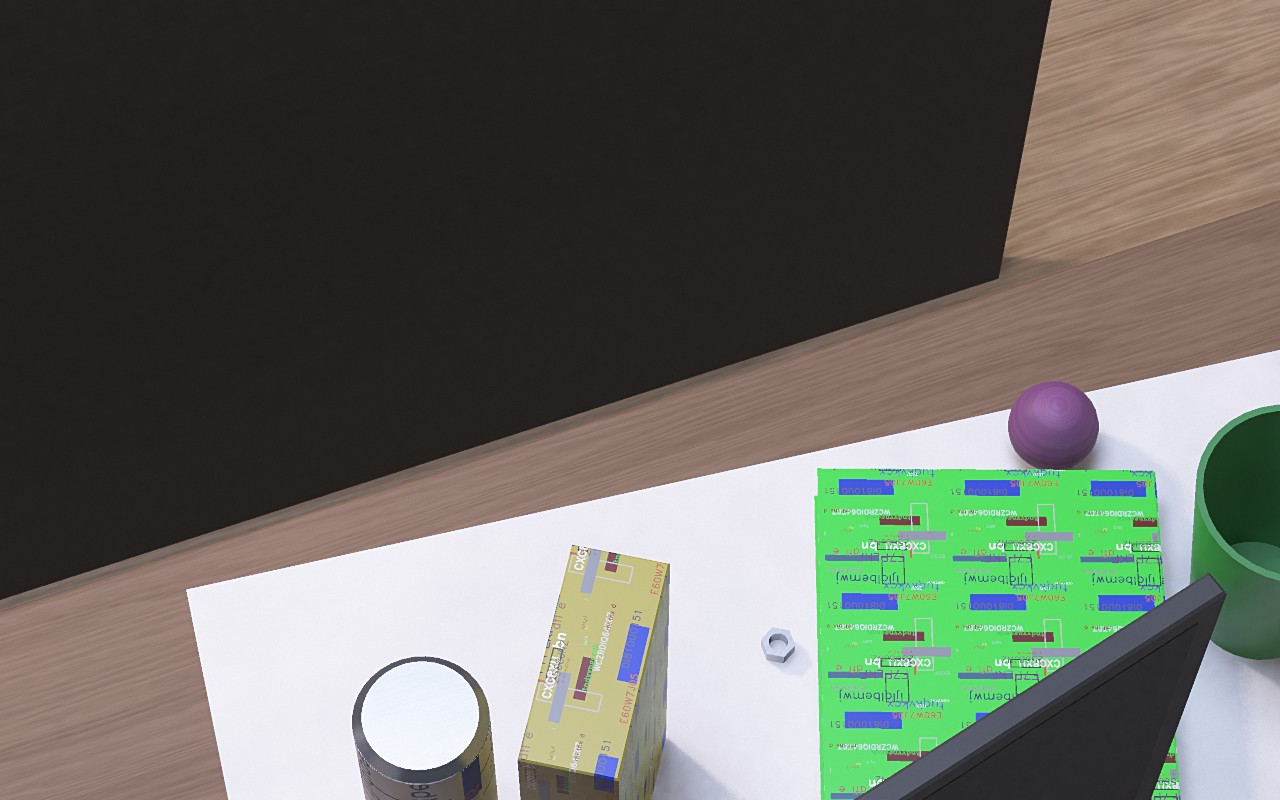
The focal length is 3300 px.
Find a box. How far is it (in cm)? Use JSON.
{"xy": [601, 683], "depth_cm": 123.1}
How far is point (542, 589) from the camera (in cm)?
143.7
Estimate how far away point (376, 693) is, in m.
1.27
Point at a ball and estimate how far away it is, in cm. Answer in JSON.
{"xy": [1053, 426], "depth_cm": 143.3}
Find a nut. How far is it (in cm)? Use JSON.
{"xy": [778, 636], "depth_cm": 142.2}
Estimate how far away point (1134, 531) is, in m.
1.42
